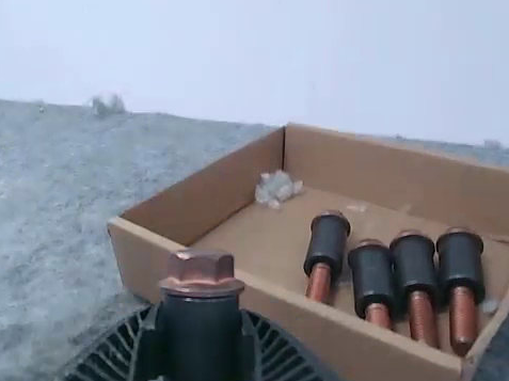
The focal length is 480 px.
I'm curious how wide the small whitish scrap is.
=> 2.1 cm
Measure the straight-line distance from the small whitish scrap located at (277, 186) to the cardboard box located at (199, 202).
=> 5.8 cm
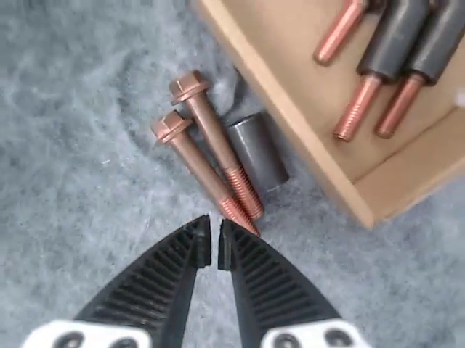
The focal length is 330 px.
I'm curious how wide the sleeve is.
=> 1.8 cm
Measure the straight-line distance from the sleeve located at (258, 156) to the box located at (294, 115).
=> 3.6 cm
